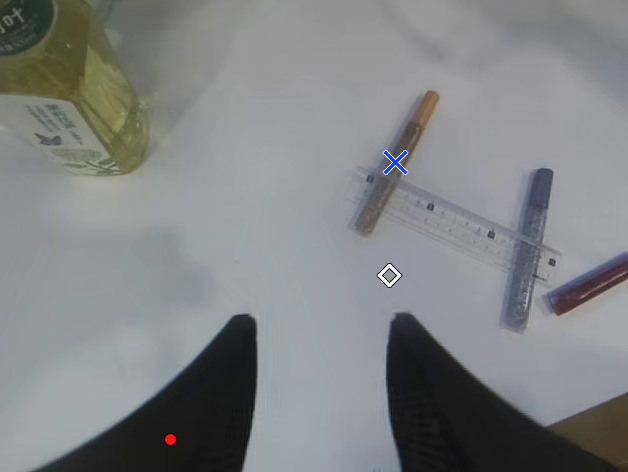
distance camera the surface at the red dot 6.9 cm
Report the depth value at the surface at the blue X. 37.0 cm
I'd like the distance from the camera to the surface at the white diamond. 35.7 cm
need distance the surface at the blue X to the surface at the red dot 32.2 cm
